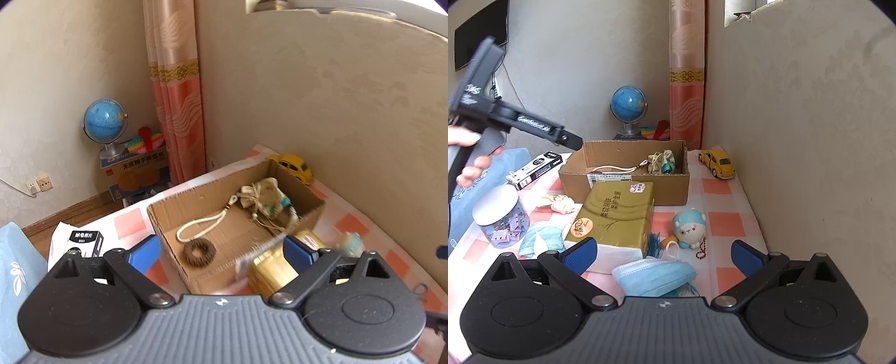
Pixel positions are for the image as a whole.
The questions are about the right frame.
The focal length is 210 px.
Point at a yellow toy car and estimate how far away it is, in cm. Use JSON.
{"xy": [718, 164], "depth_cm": 42.9}
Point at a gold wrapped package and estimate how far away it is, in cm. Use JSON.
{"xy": [613, 215], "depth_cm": 25.3}
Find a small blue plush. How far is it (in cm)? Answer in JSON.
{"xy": [690, 228], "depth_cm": 26.9}
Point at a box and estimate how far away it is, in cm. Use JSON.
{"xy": [627, 179], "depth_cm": 32.8}
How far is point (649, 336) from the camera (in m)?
0.041
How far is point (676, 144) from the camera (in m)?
0.430
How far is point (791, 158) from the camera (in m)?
0.231
